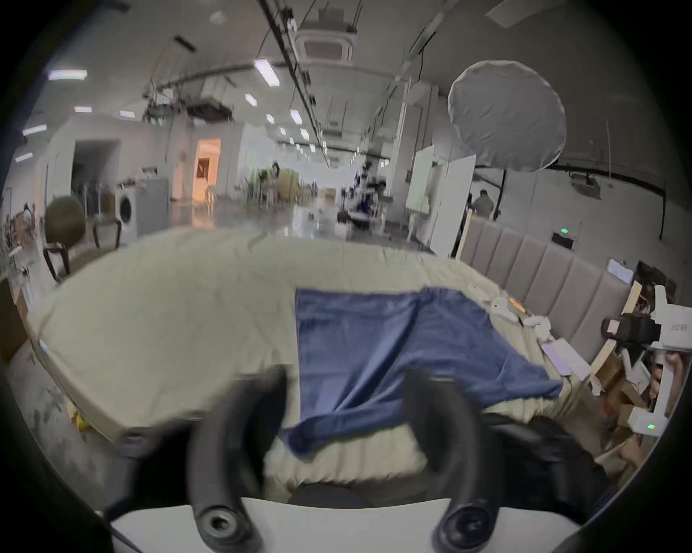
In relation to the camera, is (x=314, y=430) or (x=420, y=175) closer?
(x=314, y=430)

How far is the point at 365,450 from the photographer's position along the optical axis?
197 mm

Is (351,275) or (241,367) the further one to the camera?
(351,275)

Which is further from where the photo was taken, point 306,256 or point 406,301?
point 306,256

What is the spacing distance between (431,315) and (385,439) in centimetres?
38.7

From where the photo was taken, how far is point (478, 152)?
43.59 inches

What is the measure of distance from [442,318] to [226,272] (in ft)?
2.023

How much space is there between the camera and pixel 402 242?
365.4cm

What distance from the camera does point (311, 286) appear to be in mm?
549

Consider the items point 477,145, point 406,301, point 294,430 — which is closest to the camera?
point 294,430

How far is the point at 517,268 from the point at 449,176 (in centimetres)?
296.0

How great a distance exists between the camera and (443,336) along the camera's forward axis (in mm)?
457

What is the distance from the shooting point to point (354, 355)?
342mm

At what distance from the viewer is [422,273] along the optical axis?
2.788 feet

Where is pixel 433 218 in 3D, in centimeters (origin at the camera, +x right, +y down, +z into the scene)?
(163.6, -111.0, 353.5)

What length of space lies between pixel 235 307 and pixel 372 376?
0.307 meters

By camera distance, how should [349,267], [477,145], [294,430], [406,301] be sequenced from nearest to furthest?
[294,430] < [406,301] < [349,267] < [477,145]

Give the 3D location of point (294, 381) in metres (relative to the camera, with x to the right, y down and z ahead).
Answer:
(-0.076, 0.155, 0.273)

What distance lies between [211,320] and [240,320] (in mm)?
61

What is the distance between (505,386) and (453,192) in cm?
327.8

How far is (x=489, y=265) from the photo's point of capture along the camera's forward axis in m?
1.004

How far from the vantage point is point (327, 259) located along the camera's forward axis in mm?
762

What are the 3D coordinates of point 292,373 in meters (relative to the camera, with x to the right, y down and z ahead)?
(-0.083, 0.149, 0.287)
